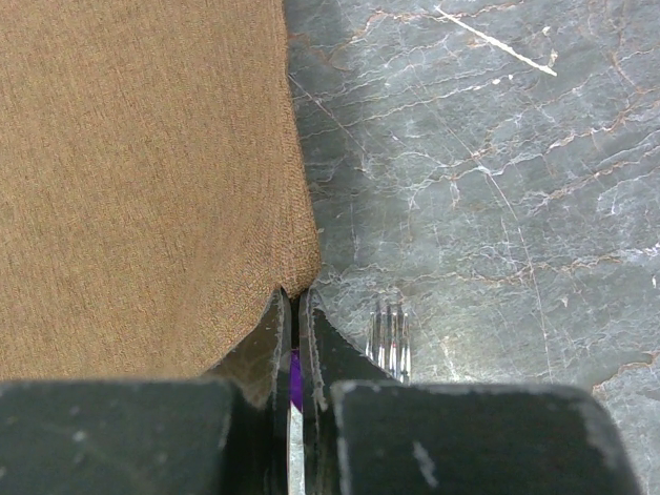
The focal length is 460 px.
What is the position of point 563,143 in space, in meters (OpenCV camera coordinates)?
(0.112, -0.050, 0.225)

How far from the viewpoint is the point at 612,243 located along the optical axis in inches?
8.64

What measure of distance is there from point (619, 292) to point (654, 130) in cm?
7.8

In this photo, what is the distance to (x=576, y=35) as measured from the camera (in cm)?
22.8

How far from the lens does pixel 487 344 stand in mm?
222

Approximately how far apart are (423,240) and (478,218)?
0.094 feet

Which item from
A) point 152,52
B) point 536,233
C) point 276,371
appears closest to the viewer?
point 276,371

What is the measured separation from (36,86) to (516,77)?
263 millimetres

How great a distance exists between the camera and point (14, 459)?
0.097 ft

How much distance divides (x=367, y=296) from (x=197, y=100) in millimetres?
138

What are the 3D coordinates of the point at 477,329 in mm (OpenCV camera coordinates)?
(71, 39, 223)

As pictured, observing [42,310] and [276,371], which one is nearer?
[276,371]

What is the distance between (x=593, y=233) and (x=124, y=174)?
240 mm

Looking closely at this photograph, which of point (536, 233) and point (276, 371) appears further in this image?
point (536, 233)

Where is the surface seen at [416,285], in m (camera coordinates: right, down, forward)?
(0.042, 0.019, 0.228)

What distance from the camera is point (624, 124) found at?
0.731 ft

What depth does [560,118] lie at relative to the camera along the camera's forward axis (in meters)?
0.226

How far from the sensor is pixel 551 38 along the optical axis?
229 millimetres

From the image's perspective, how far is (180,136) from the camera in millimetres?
240

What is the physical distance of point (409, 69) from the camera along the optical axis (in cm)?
23.6

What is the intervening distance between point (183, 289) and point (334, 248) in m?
0.082

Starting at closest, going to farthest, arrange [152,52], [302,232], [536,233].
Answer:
1. [302,232]
2. [536,233]
3. [152,52]

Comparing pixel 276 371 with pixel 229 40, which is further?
pixel 229 40
